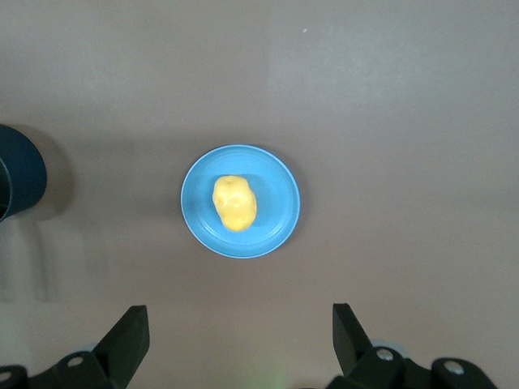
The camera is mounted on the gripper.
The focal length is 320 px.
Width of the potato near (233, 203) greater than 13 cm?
No
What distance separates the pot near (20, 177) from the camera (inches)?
19.4 in
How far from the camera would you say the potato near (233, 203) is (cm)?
48.0 cm
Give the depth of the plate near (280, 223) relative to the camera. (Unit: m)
0.535 m
